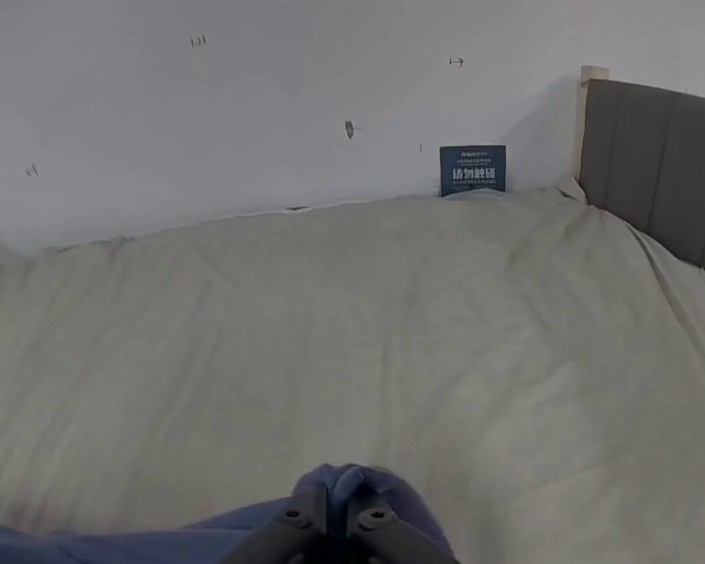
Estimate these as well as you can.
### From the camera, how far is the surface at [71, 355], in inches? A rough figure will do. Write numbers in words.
Twenty inches

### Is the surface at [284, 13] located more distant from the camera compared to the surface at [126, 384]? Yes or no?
Yes

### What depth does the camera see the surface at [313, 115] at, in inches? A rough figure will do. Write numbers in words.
Thirty-seven inches

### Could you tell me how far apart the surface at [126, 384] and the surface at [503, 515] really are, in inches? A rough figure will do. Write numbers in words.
Eighteen inches

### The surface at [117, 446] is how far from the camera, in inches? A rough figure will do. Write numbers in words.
Fourteen inches

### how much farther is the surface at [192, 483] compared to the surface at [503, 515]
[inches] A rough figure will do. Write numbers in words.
Two inches

